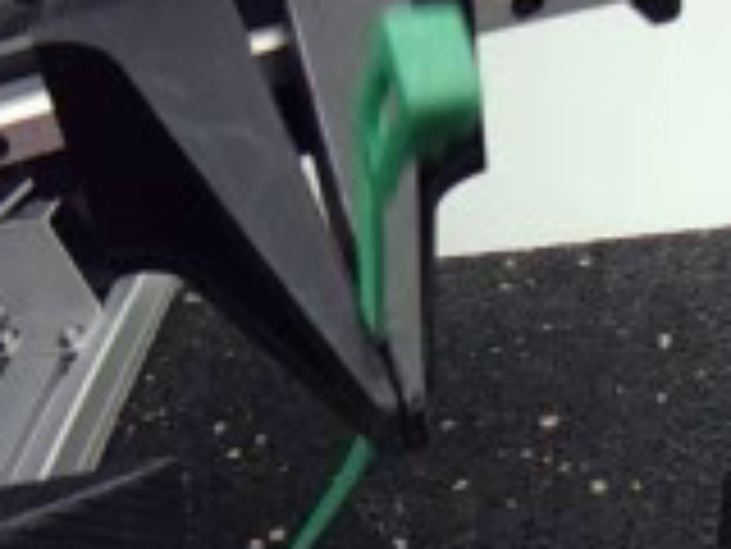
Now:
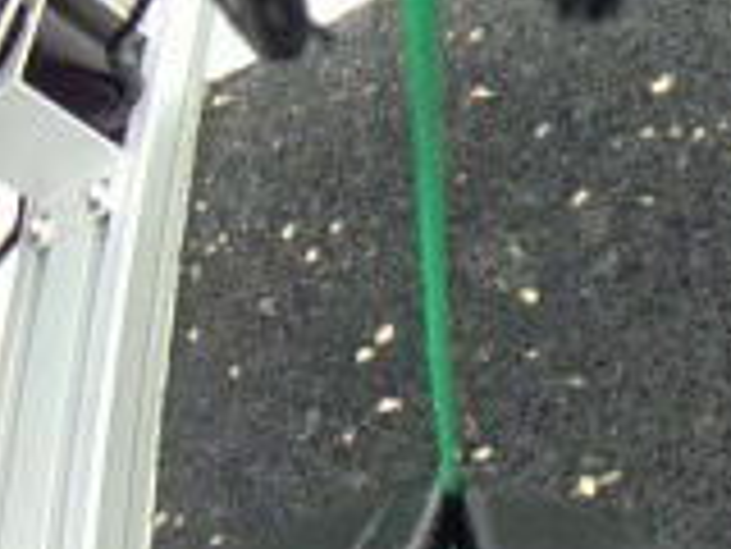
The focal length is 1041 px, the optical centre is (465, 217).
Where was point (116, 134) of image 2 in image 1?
[100, 293]
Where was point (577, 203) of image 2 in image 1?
[457, 488]
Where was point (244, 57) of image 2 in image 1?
hidden
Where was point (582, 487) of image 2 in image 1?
out of view
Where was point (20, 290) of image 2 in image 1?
out of view
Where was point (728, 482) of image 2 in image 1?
out of view
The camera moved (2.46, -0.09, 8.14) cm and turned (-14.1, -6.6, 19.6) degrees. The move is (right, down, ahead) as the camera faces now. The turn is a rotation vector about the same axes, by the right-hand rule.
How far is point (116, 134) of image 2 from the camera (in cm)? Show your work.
Same point in image 1: (100, 293)
Lens distortion: too large to triangulate
Depth ~ 39.2 cm
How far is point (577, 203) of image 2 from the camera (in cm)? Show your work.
Same point in image 1: (457, 488)
Lens distortion: small
Corrected for the turn = (457, 488) rotated by (14.1, 6.6, -19.6) degrees = (621, 199)
Shift in x = 621 - 577 = 44 px
Pixels from centre = 621 - 465 = 156 px
Depth = (focal length * move right - pixels from centre * move ahead) / shift = (1041 * 2.46 - 156 * 8.14) / 44 = (2560.86 - 1269.84) / 44 = 1291.02 / 44 = 29.3 cm
